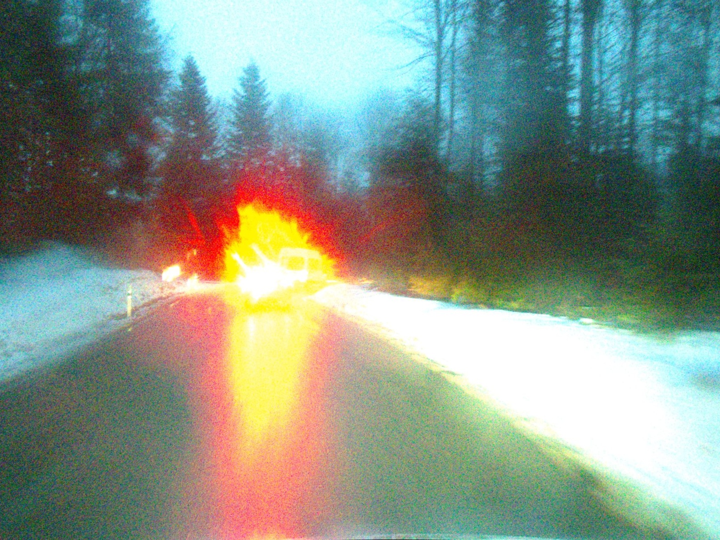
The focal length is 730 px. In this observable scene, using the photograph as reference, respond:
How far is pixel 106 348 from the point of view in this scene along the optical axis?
13.6 m

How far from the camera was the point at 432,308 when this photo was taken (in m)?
18.9

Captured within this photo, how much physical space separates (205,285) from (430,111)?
1966 cm

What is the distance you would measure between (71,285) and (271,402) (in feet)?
56.6

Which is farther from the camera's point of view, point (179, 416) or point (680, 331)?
point (680, 331)

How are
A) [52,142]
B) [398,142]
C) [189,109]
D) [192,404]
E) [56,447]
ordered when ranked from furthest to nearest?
1. [189,109]
2. [398,142]
3. [52,142]
4. [192,404]
5. [56,447]

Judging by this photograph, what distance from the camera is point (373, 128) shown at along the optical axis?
37409 millimetres

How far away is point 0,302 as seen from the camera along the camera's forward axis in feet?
53.8

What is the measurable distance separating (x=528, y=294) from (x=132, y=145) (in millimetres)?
25531

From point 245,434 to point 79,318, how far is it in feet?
53.4

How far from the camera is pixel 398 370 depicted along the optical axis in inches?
425

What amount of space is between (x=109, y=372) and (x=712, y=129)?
1131 inches

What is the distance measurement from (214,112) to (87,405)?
7449 centimetres

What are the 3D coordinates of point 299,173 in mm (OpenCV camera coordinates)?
(-6129, -9306, 73956)

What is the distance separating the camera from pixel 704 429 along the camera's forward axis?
6.32m

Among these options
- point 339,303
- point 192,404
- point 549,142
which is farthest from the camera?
point 339,303

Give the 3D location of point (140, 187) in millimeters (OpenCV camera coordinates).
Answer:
(-11622, -4166, 39038)

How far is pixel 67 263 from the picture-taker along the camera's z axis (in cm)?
3114

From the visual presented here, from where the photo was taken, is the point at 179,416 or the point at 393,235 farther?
the point at 393,235

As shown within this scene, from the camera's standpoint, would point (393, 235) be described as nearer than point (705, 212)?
No

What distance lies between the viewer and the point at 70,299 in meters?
22.5

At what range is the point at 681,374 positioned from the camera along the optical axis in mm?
9348

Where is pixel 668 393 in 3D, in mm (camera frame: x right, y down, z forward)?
(3424, 1302, 7914)
